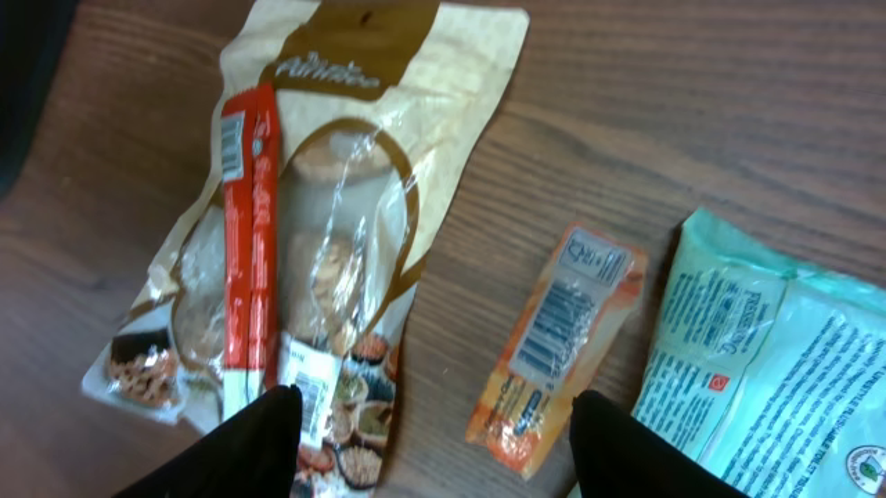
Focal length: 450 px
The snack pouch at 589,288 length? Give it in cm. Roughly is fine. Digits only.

10

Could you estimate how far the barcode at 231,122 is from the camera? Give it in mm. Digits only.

207

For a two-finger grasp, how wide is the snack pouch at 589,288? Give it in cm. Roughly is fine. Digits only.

3

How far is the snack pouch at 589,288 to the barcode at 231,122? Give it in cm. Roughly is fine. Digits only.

17

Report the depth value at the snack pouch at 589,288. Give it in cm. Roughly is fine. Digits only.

18

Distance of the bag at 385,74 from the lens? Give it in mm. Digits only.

197

